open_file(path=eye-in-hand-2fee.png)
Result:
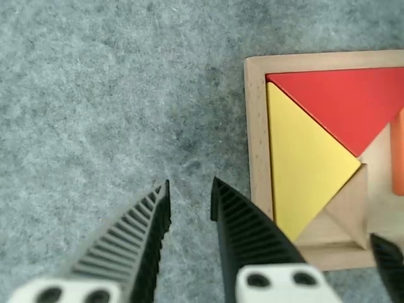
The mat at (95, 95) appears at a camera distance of 16.2 centimetres.
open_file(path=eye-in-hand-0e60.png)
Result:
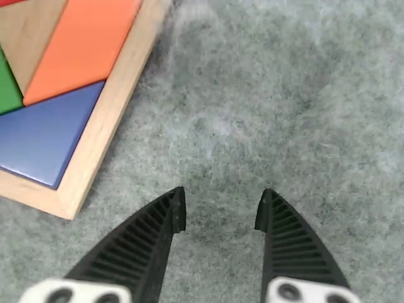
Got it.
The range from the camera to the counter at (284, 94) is 14.1 centimetres.
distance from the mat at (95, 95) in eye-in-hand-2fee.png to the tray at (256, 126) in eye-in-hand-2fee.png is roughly 9.2 centimetres
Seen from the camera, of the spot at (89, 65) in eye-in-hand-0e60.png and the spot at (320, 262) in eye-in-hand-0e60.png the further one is the spot at (89, 65) in eye-in-hand-0e60.png.
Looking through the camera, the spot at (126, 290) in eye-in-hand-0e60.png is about 7.5 centimetres away.
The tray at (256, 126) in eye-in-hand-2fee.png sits 15.7 centimetres from the camera.
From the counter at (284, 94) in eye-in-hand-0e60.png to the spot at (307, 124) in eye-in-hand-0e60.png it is 1.9 centimetres.
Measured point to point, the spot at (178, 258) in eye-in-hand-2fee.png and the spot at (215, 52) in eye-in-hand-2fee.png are 12.1 centimetres apart.
